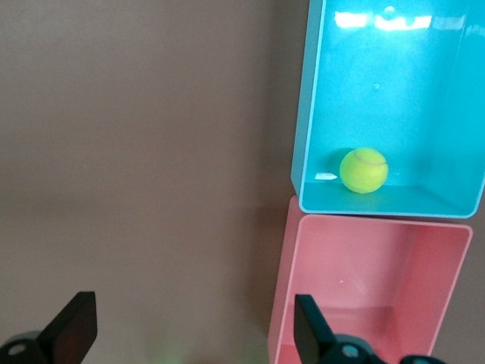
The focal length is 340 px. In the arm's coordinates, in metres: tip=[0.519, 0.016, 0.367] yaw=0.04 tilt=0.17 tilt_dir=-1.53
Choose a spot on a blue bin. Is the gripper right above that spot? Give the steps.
Blue bin: at (307, 99)
Spot straight below the gripper: (210, 149)
Gap right in the picture ~ 0.126 m
Gap up in the picture ~ 0.079 m
Picture right, in the arm's axes = (cos(yaw), sin(yaw)) = (cos(0.04), sin(0.04)) = (0.999, 0.040)
Picture up, in the arm's axes = (-sin(yaw), cos(yaw)) = (-0.040, 0.999)
Move = gap right * picture right + gap up * picture up = 0.126 * (0.999, 0.040) + 0.079 * (-0.040, 0.999) = (0.123, 0.084) m
Target = tip + move = (0.519, 0.016) + (0.123, 0.084) = (0.642, 0.100) m
Distance to move = sqrt(0.123**2 + 0.084**2) = 0.149 m
Lined up (within 0.02 m)? 0.149 >= 0.02, so no
